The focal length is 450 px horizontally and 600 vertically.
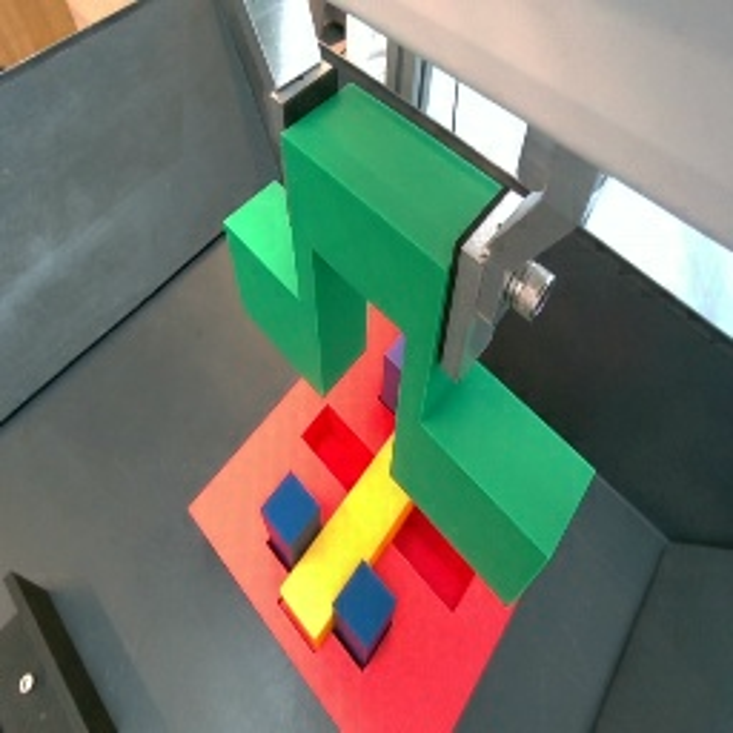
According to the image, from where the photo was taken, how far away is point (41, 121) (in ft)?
1.477

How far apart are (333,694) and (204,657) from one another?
0.124m

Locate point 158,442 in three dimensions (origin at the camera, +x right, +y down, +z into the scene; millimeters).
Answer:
(-199, 57, 443)

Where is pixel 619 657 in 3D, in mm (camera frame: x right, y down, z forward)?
(221, 184, 373)

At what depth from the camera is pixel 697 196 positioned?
6.1 cm

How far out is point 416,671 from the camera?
0.316 m

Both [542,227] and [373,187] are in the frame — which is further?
[373,187]

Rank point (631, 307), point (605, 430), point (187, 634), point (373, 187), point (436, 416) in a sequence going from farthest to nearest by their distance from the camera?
point (605, 430), point (187, 634), point (631, 307), point (436, 416), point (373, 187)

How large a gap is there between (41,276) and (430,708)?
476mm

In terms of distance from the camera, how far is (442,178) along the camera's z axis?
0.121m

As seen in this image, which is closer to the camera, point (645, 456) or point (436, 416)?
point (436, 416)

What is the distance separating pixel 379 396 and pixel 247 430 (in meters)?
0.140

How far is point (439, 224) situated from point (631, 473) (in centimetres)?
39.4

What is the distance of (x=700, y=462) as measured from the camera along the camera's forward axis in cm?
36.0

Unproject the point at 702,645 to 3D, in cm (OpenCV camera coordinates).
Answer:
(26.4, 16.1, 33.9)

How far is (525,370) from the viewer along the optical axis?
451 mm

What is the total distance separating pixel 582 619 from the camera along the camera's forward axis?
384 mm

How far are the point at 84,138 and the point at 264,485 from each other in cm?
34.8

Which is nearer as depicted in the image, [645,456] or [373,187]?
[373,187]

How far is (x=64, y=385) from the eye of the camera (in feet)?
1.535

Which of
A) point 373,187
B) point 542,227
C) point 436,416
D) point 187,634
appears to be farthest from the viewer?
point 187,634

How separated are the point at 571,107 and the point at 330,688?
31.9cm

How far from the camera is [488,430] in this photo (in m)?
0.151
